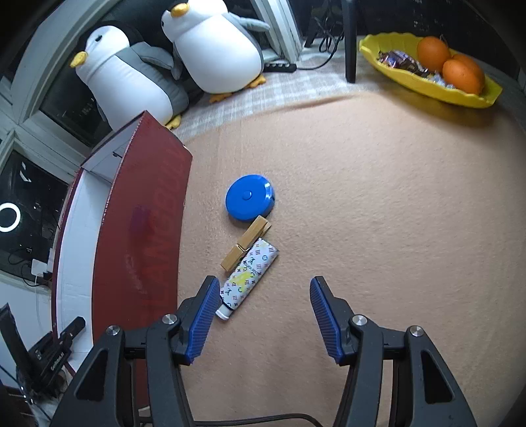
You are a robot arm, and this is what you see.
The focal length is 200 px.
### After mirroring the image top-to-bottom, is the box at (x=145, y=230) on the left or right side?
left

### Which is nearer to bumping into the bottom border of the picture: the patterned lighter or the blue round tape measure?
the patterned lighter

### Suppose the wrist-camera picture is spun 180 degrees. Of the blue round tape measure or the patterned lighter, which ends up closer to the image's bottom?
the blue round tape measure

